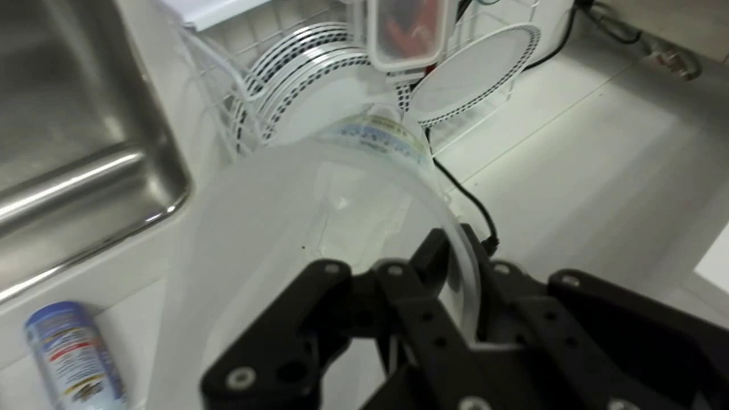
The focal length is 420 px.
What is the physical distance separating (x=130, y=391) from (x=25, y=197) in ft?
0.957

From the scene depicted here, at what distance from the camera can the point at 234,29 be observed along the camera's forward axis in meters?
0.467

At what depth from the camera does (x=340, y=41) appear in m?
0.521

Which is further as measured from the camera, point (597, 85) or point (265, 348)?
point (597, 85)

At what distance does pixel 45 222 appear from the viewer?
557 mm

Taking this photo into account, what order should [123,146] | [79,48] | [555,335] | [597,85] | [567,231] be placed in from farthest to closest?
[597,85] > [567,231] > [123,146] > [79,48] > [555,335]

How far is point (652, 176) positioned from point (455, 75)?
18.30 inches

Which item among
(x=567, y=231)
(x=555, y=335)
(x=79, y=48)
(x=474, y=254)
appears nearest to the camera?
(x=555, y=335)

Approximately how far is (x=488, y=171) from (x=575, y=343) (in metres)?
0.783

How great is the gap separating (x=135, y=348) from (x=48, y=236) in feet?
0.636

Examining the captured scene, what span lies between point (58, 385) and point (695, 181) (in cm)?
108.5

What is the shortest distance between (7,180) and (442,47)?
1.897 feet

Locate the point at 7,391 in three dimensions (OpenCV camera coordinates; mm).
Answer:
(-500, 256, 581)

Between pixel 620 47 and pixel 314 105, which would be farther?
pixel 620 47

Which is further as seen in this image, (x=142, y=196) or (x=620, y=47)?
(x=620, y=47)

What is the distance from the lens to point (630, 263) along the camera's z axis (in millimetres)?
708

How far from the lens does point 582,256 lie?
2.366ft

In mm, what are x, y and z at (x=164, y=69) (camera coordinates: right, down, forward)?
(-219, -148, 450)

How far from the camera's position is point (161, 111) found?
19.01 inches

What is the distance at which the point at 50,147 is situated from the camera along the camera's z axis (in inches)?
21.25

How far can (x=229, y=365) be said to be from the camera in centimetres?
8.8

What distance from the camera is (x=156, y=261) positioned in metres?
0.635

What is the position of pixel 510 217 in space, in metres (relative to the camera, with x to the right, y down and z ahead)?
(0.264, 0.019, 0.774)
